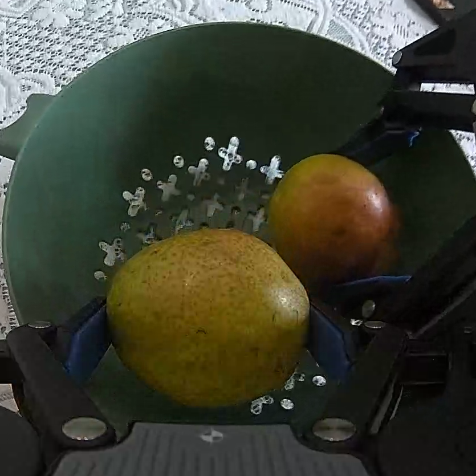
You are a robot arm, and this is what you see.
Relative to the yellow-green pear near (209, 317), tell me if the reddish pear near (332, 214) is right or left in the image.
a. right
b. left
a

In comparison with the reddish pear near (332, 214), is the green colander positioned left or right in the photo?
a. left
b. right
a

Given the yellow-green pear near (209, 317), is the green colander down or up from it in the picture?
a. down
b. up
b

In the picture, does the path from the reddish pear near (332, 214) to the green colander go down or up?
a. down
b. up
b

